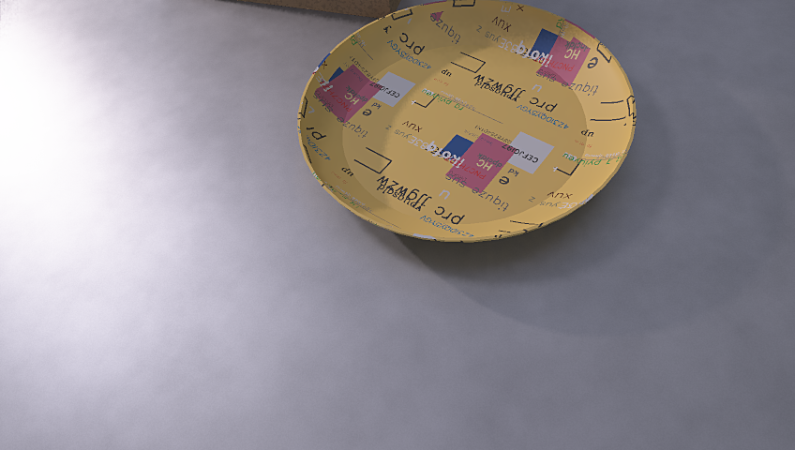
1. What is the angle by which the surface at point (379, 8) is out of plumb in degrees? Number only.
0
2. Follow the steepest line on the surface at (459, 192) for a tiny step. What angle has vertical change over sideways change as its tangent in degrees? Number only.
0
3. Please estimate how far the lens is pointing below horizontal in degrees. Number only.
55
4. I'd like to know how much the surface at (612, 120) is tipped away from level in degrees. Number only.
37
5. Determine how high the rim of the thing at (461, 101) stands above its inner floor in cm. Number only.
2.4
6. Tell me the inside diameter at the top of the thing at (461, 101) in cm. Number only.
23.5
